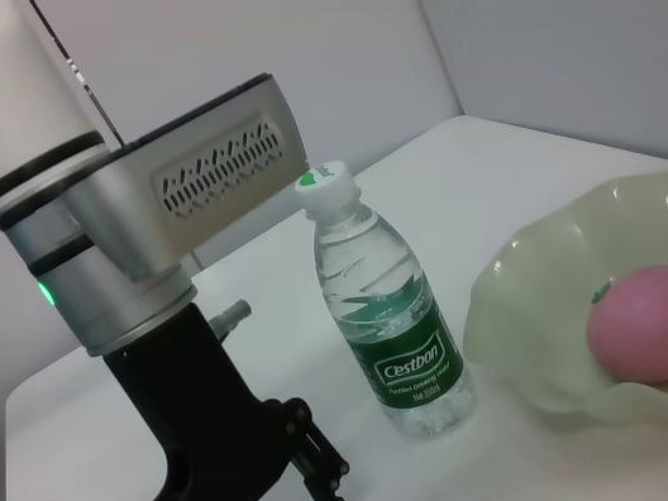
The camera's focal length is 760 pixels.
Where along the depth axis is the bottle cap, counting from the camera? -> Looks like 15.8 inches.
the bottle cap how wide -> Around 1.2 inches across.
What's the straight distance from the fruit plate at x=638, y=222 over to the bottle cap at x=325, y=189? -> About 8.9 inches apart.
